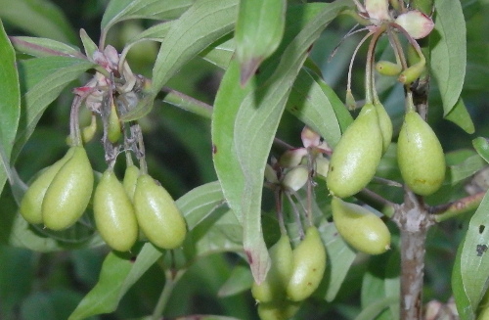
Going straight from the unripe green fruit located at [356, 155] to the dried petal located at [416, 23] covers three centimetres.
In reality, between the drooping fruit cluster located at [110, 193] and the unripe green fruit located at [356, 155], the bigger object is the drooping fruit cluster.
